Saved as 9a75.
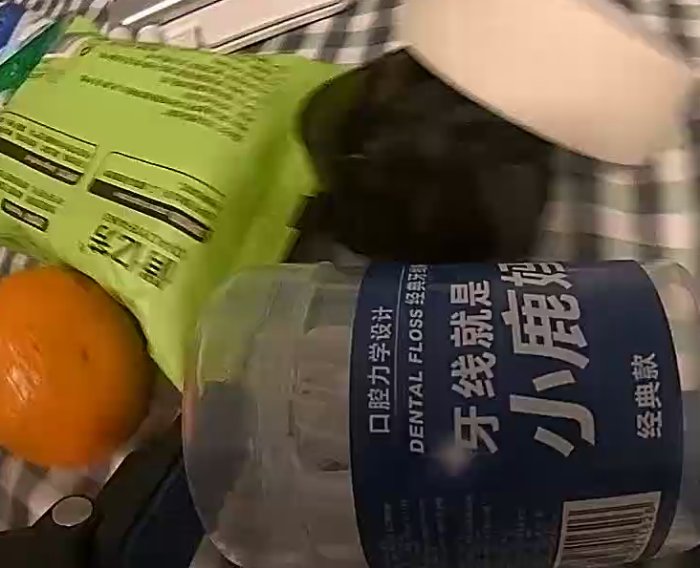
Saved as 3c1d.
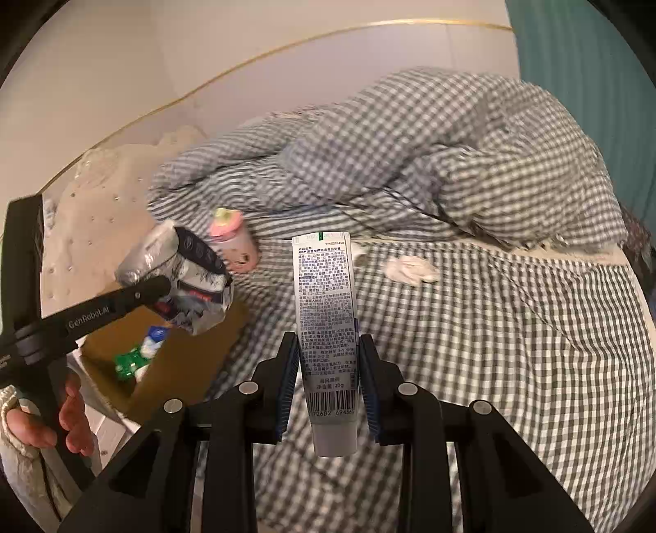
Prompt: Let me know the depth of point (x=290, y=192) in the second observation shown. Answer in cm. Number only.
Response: 52.2

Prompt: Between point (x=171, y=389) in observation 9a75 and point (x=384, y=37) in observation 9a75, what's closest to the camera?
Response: point (x=171, y=389) in observation 9a75

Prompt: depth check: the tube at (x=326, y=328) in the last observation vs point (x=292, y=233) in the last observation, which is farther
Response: point (x=292, y=233) in the last observation

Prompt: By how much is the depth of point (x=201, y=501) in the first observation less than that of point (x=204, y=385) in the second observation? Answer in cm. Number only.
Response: 25.2

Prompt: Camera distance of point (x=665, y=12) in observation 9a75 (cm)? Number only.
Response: 17.4

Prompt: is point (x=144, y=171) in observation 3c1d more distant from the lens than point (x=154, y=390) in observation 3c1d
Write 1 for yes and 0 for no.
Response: 1

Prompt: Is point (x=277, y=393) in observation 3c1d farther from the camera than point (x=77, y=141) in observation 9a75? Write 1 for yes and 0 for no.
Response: 0

